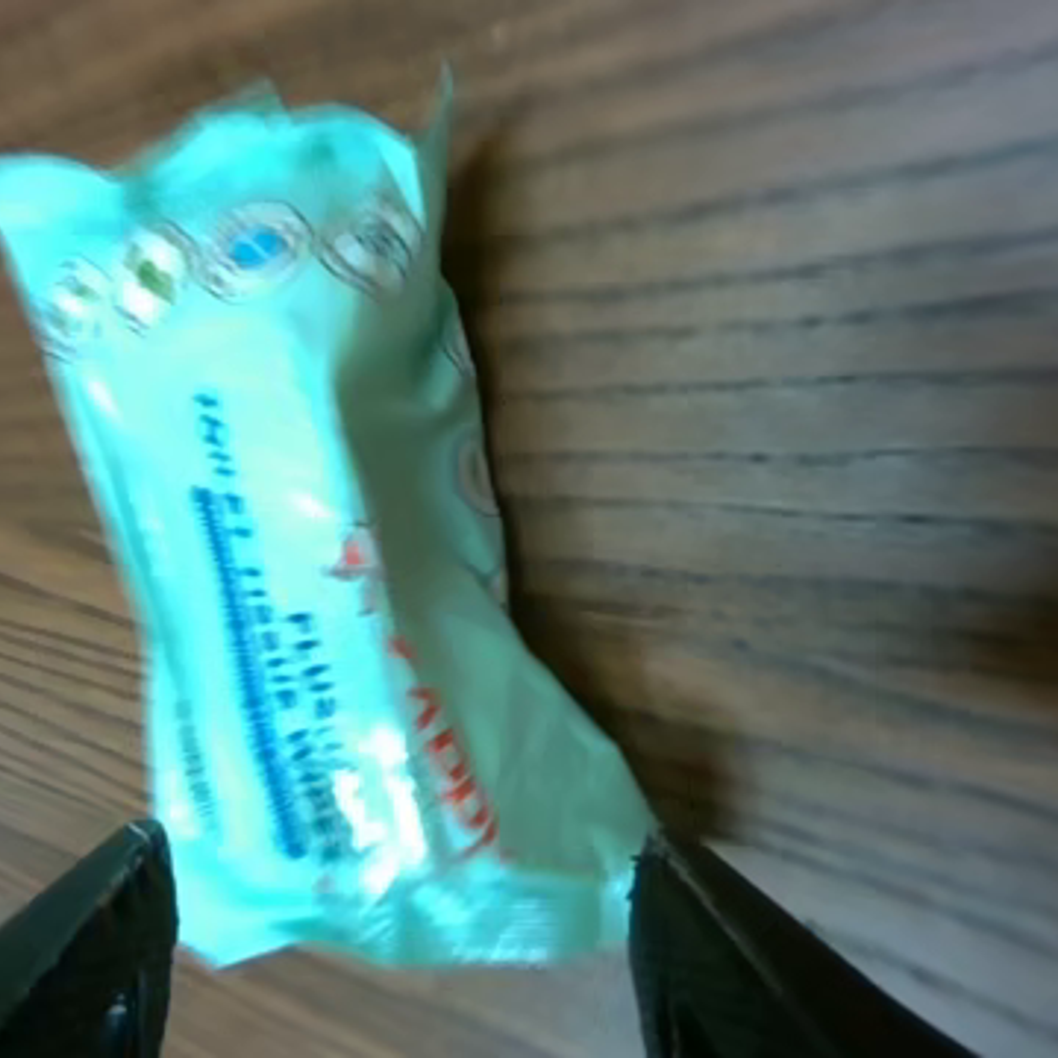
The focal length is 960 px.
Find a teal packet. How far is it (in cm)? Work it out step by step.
Pixel: (401, 809)
Endpoints: (204, 113), (439, 963)
Size in pixels = √((439 - 204)² + (963 - 113)²) = 882 px
True size ≈ 11.5 cm
Distance from the camera = focal length · true size / size in pixels = 960 · 11.5 / 882 = 12.5 cm
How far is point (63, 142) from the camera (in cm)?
18.2
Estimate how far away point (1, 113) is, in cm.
19.0
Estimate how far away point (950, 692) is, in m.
0.12
